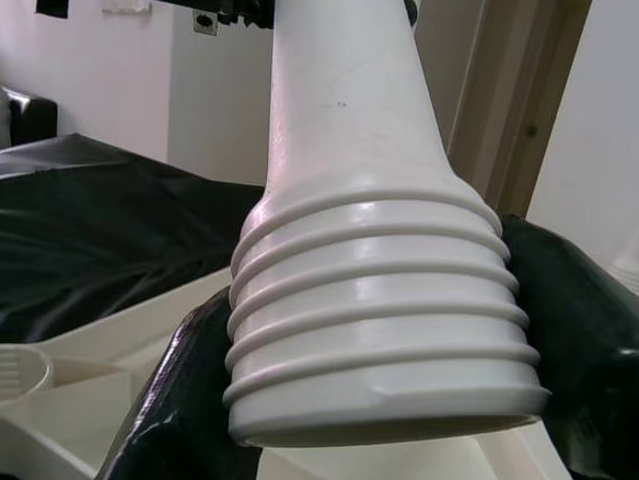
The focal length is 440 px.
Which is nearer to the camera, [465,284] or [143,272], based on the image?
[465,284]

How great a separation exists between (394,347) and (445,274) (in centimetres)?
1.3

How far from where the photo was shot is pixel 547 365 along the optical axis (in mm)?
62

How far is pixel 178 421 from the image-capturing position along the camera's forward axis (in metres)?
0.061

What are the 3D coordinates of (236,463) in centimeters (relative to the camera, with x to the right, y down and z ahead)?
(-1.3, 3.4, 6.8)

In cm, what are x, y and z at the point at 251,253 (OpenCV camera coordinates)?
(-1.1, 0.2, 7.3)

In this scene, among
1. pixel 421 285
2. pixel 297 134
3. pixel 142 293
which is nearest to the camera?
pixel 421 285

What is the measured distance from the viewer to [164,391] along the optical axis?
2.54 inches

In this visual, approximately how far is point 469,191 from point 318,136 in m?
0.027

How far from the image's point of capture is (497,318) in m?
0.061

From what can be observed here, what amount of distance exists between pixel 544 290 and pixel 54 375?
257mm

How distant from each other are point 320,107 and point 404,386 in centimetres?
5.1

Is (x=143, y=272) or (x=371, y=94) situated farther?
(x=143, y=272)

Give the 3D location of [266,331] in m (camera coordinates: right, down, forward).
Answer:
(-0.007, 0.012, 0.061)

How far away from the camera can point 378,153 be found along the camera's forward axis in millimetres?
74

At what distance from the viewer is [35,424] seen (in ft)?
0.687

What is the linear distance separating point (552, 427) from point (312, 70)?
7.4 cm

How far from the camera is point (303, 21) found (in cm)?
9.7

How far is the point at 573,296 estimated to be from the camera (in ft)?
0.203

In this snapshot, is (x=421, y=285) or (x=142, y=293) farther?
(x=142, y=293)

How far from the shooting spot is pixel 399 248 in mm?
61

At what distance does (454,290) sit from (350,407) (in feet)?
0.068

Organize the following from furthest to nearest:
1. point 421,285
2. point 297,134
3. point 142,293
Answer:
point 142,293 → point 297,134 → point 421,285
